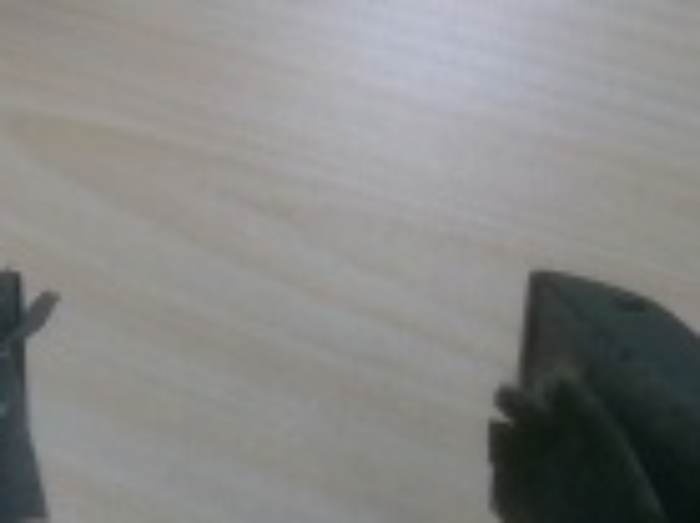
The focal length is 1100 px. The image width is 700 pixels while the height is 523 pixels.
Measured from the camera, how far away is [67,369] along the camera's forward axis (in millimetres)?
169

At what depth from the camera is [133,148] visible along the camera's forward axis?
0.204m

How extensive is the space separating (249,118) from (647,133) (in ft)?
0.253

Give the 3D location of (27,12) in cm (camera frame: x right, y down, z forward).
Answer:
(-6.9, -5.3, 22.7)

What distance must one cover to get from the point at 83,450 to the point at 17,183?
0.058 metres

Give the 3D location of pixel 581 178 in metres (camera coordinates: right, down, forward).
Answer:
(0.042, -0.015, 0.213)

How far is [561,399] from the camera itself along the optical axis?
0.095m

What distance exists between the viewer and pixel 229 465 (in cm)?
16.2

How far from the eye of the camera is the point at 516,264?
197mm

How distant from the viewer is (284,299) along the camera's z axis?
0.606ft

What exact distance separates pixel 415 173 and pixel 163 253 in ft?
0.167

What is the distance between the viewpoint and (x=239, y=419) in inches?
6.60

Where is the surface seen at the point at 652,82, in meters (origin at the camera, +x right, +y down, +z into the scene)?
(0.060, -0.036, 0.235)

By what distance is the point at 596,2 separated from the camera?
9.89 inches

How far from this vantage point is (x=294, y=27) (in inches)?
9.21

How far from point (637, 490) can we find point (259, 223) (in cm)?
12.0

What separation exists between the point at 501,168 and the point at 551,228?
17 millimetres
